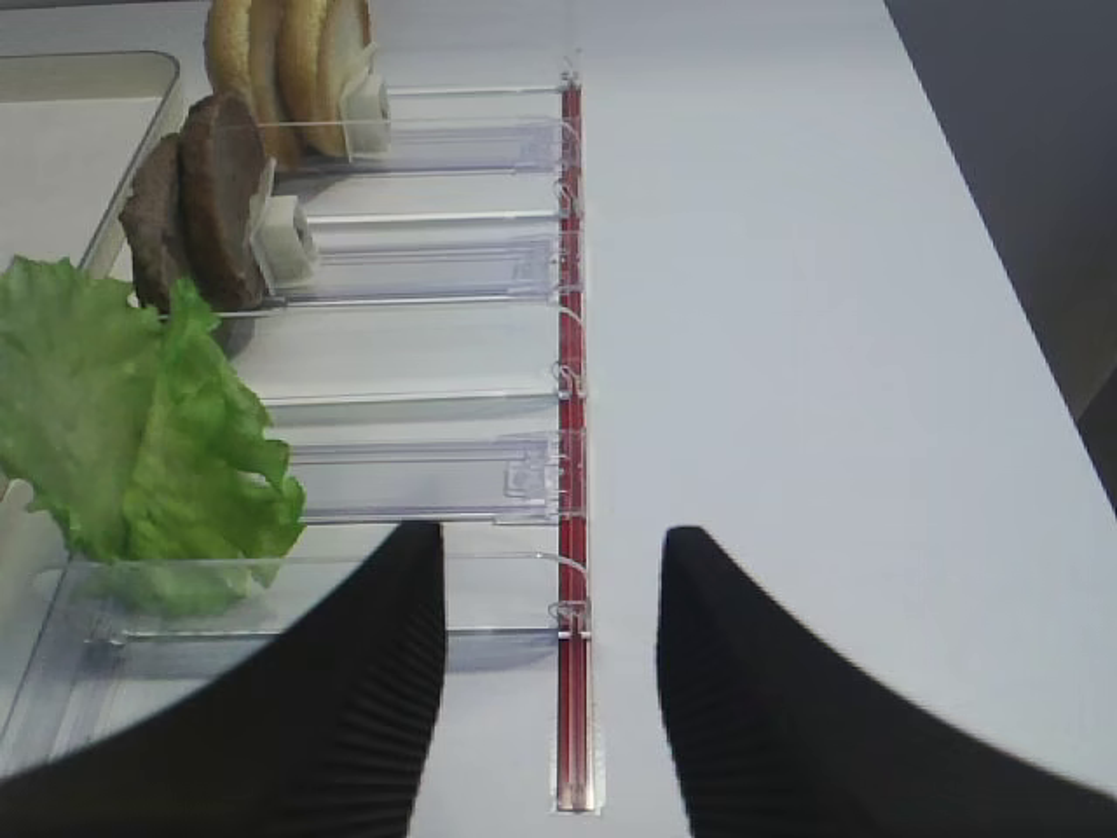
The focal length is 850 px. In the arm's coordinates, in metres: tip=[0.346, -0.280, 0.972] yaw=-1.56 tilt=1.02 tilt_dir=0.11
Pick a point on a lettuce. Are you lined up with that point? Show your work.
Lettuce: pixel (130, 437)
Going straight down, the gripper lands at: (643, 812)
Error right in the picture ≈ -0.174 m
Error up in the picture ≈ 0.117 m
Picture right, in the arm's axes = (cos(yaw), sin(yaw)) = (cos(-1.56), sin(-1.56)) = (0.011, -1.000)
Picture up, in the arm's axes = (-sin(yaw), cos(yaw)) = (1.000, 0.011)
Move = error right × picture right + error up × picture up = -0.174 × (0.011, -1.000) + 0.117 × (1.000, 0.011) = (0.115, 0.175) m
New position = tip + move = (0.346, -0.280) + (0.115, 0.175) = (0.461, -0.105) m
Distance to move = √(0.115² + 0.175²) = 0.209 m
Lined up (within 0.02 m)? 0.209 ≥ 0.02, so no
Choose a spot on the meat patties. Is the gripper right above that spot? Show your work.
Meat patties: pixel (201, 208)
Going straight down, the gripper lands at: (643, 812)
Error right in the picture ≈ -0.151 m
Error up in the picture ≈ 0.198 m
Picture right, in the arm's axes = (cos(yaw), sin(yaw)) = (cos(-1.56), sin(-1.56)) = (0.011, -1.000)
Picture up, in the arm's axes = (-sin(yaw), cos(yaw)) = (1.000, 0.011)
Move = error right × picture right + error up × picture up = -0.151 × (0.011, -1.000) + 0.198 × (1.000, 0.011) = (0.196, 0.153) m
New position = tip + move = (0.346, -0.280) + (0.196, 0.153) = (0.542, -0.127) m
Distance to move = √(0.196² + 0.153²) = 0.249 m
Lined up (within 0.02 m)? 0.249 ≥ 0.02, so no
